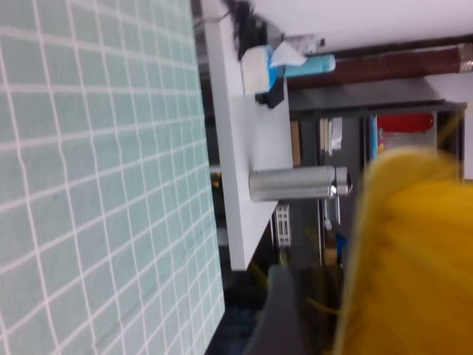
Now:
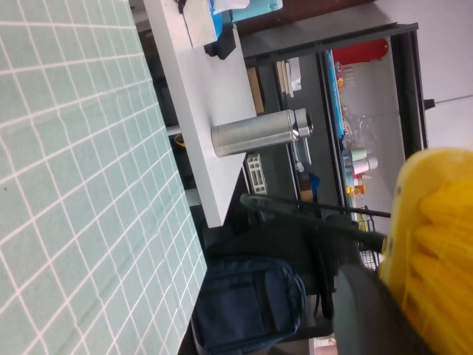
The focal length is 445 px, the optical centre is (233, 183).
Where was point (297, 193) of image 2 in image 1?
[321, 250]
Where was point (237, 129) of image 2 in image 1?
[275, 177]
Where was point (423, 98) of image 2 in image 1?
[464, 177]
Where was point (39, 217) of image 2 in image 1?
[81, 230]
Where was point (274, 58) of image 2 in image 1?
[318, 116]
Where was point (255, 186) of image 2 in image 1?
[279, 236]
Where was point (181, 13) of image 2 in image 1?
[239, 61]
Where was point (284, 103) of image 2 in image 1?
[321, 160]
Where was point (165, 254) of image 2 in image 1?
[188, 289]
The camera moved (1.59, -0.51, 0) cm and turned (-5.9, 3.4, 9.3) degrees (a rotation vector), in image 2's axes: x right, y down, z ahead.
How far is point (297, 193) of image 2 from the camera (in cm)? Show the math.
Match in image 1: (321, 250)
Lens distortion: small
Without the rotation = (321, 250) rotated by (5.9, -3.4, -9.3) degrees = (299, 191)
Disparity in x = 299 − 297 = 2 px, too small to triangulate
Estimated depth ≈ 272.9 cm
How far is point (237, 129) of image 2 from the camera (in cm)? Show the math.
Match in image 1: (275, 177)
Lens distortion: small
Without the rotation = (275, 177) rotated by (5.9, -3.4, -9.3) degrees = (244, 127)
Disparity in x = 244 − 237 = 7 px, too small to triangulate
Estimated depth ≈ 106.5 cm
